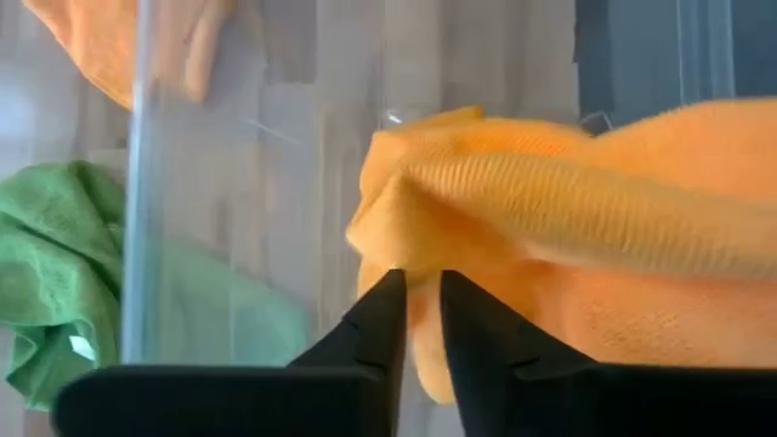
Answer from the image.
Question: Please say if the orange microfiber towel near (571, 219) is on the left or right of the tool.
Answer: right

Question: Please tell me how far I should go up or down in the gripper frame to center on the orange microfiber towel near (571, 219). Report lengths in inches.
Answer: 0.9 inches up

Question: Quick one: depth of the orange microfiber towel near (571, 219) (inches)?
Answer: about 3.9 inches

